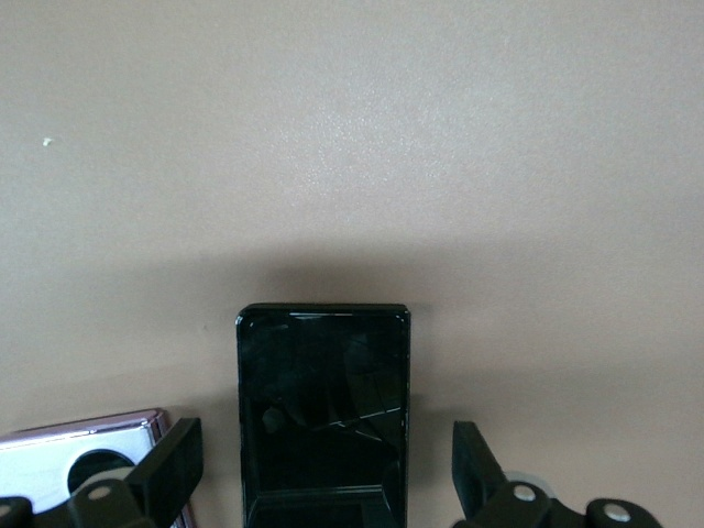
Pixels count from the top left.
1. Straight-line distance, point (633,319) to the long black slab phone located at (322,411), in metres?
The actual distance between point (633,319) and the long black slab phone located at (322,411) is close to 0.137 metres.
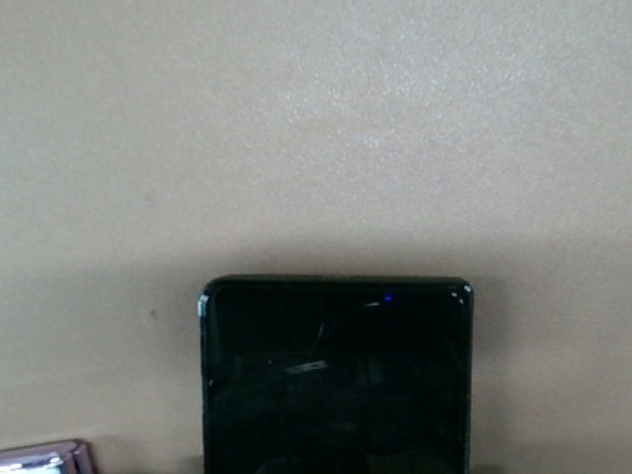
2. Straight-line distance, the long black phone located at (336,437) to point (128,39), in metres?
The actual distance between the long black phone located at (336,437) and point (128,39) is close to 0.117 metres.
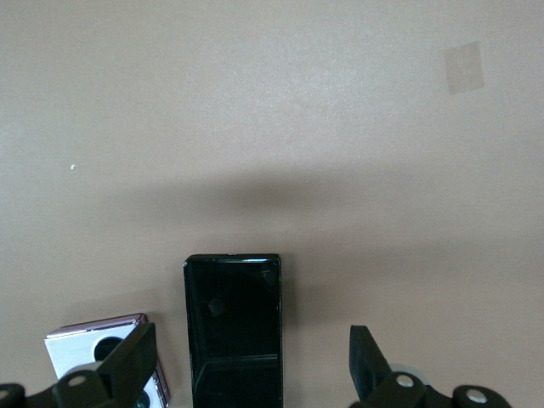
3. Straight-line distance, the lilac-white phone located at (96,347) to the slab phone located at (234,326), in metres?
The actual distance between the lilac-white phone located at (96,347) and the slab phone located at (234,326) is close to 0.104 metres.
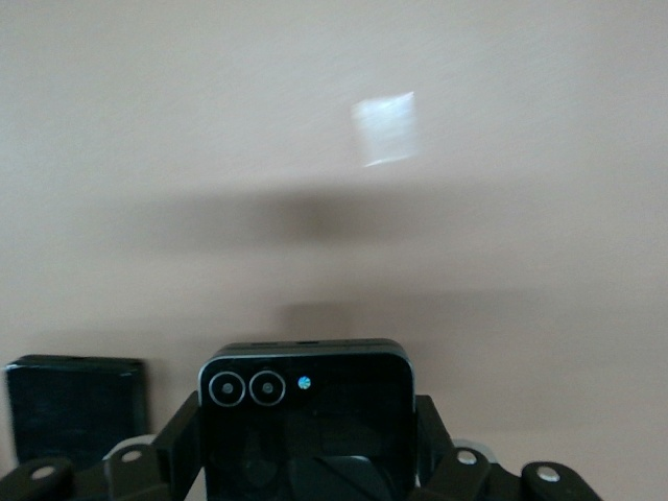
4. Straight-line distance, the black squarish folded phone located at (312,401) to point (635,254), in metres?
The actual distance between the black squarish folded phone located at (312,401) and point (635,254) is close to 0.188 metres.
